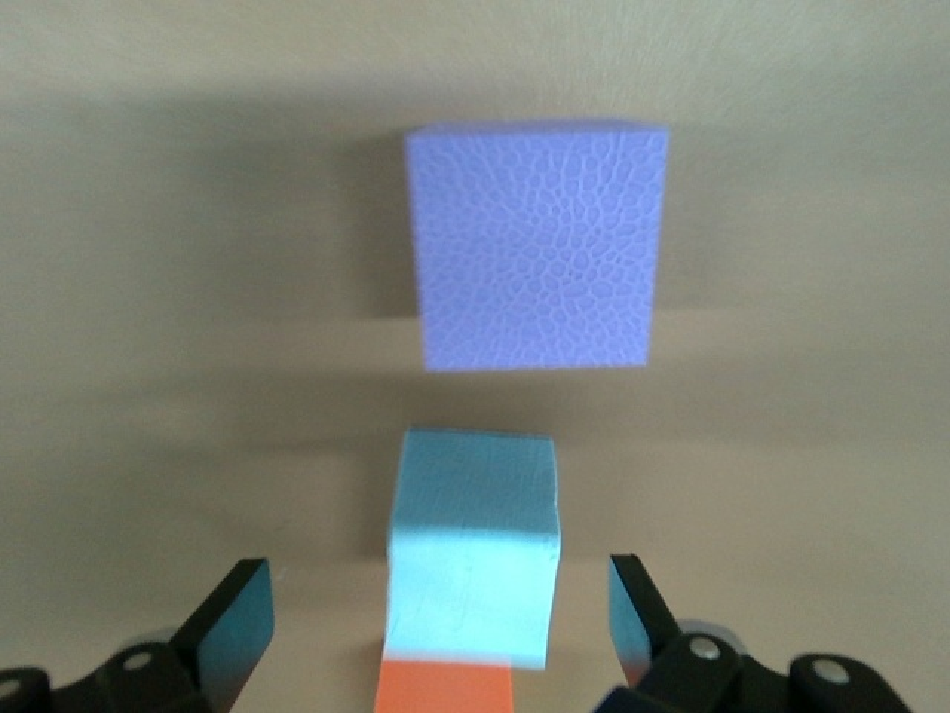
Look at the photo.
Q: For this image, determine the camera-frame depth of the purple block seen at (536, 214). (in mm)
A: 143 millimetres
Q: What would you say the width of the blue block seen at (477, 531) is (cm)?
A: 6 centimetres
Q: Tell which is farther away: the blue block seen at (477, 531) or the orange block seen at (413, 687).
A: the orange block
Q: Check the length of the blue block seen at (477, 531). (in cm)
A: 9 centimetres
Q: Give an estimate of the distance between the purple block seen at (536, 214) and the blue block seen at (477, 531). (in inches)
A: 4 inches
